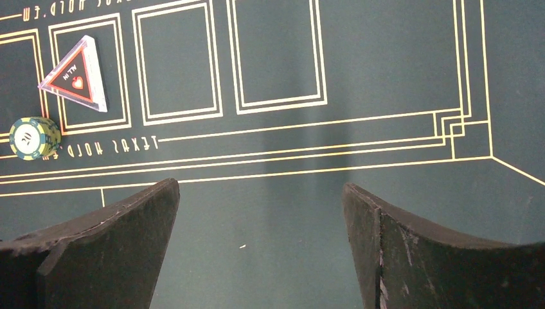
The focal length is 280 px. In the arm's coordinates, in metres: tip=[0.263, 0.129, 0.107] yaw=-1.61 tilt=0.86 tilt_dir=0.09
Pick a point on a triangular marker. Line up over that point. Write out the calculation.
Triangular marker: pixel (72, 82)
Going straight down, the gripper lands at: (280, 171)
Error right in the picture ~ -0.195 m
Error up in the picture ~ 0.083 m
Picture right, in the arm's axes = (cos(yaw), sin(yaw)) = (cos(-1.61), sin(-1.61)) = (-0.039, -0.999)
Picture up, in the arm's axes = (-sin(yaw), cos(yaw)) = (0.999, -0.039)
Move = error right * picture right + error up * picture up = -0.195 * (-0.039, -0.999) + 0.083 * (0.999, -0.039) = (0.091, 0.192) m
Goal = tip + move = (0.263, 0.129) + (0.091, 0.192) = (0.354, 0.321) m
Length of the move = sqrt(0.091**2 + 0.192**2) = 0.212 m
Lined up before moving (within 0.02 m)? 0.212 >= 0.02, so no
